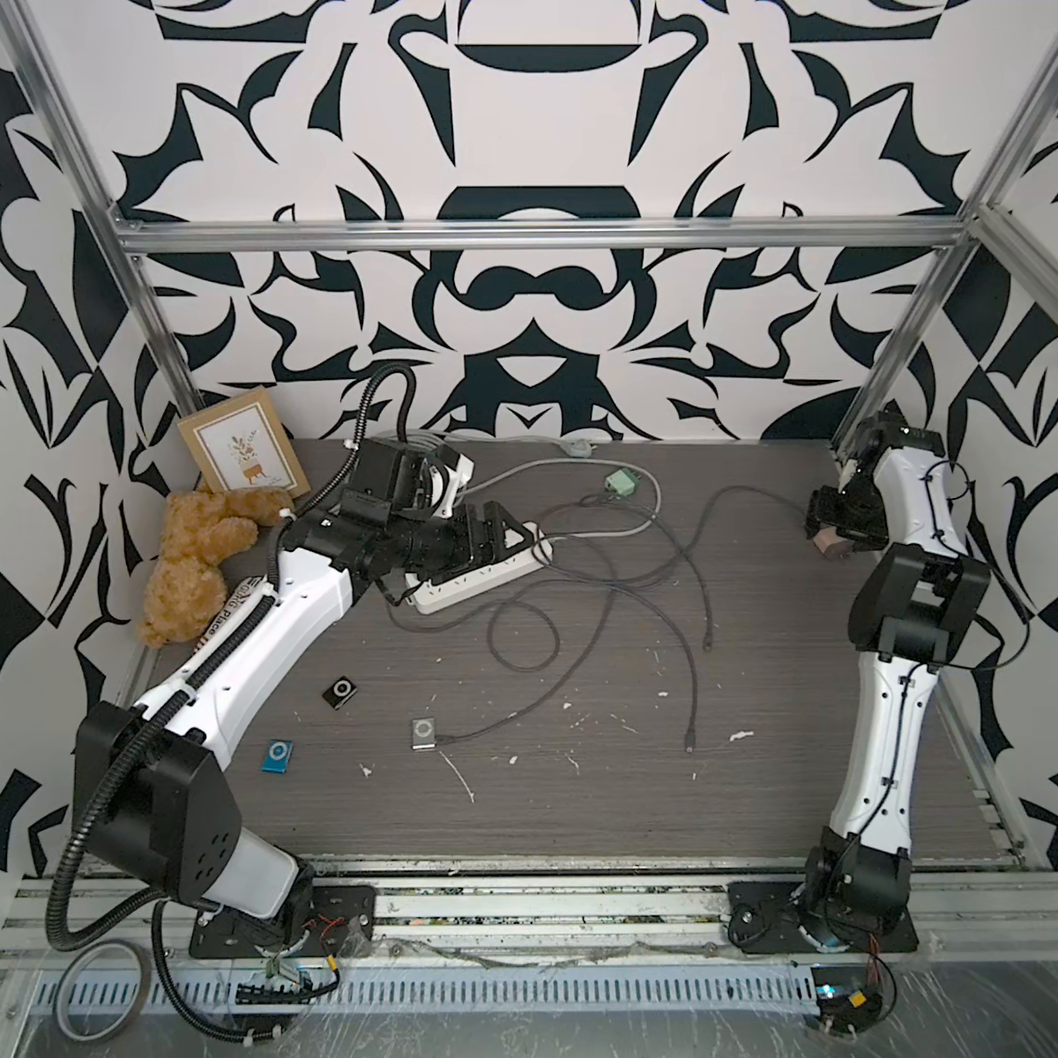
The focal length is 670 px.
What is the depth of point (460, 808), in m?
0.84
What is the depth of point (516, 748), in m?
0.88
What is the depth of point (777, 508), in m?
1.15
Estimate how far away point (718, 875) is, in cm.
79.7
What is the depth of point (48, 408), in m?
0.83
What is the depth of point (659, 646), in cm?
97.9
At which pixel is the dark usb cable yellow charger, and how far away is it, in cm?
(619, 585), 103.0 cm
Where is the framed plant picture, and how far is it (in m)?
(240, 443), 1.070 m
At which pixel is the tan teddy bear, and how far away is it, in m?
(203, 530), 0.988 m
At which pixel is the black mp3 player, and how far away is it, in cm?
(341, 690), 91.8 cm
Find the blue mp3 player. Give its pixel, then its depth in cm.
(278, 754), 86.7 cm
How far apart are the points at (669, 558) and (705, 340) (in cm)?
36.8
